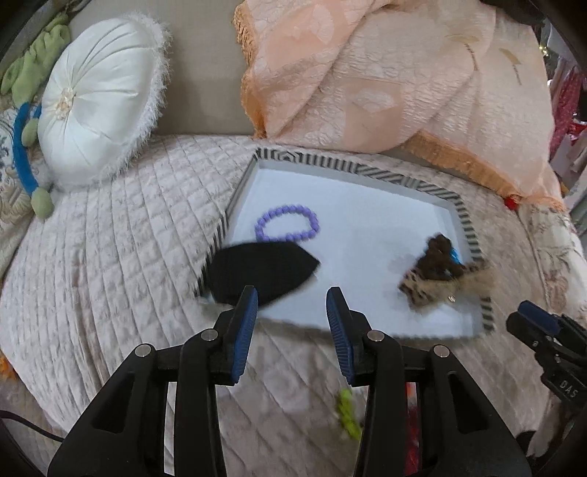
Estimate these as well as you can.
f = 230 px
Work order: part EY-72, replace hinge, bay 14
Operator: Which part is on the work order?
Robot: The part on the work order is EY-72.
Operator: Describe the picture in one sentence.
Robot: Black gripper fingers reach over a quilted, patterned cover where a white tray with a patterned rim holds a purple beaded loop, a black cloth and a brown and tan bunched item, with cushions behind it.
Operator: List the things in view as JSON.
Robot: ["white tray with patterned rim", "purple beaded loop", "black cloth", "brown and tan bunched item", "round white cushion", "green and blue plush toy", "peach patterned fabric", "quilted cover", "yellow-green strip", "red item", "black gripper fingers"]
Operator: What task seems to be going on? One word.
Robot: Tidying
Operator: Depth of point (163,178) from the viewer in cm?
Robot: 32.0 centimetres
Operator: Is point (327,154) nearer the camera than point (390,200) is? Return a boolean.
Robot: False
